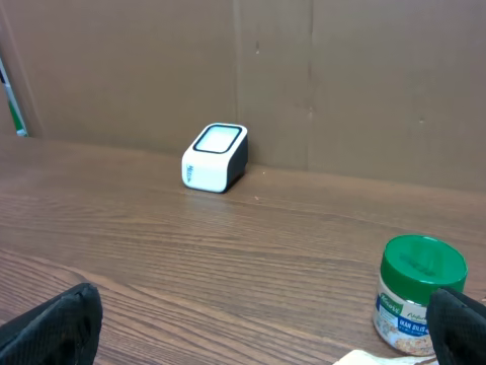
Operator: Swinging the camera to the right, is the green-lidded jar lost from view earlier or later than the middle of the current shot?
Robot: Later.
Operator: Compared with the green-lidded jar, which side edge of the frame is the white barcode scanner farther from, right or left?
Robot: Right.
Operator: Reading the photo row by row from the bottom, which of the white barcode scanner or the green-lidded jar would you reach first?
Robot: The green-lidded jar.
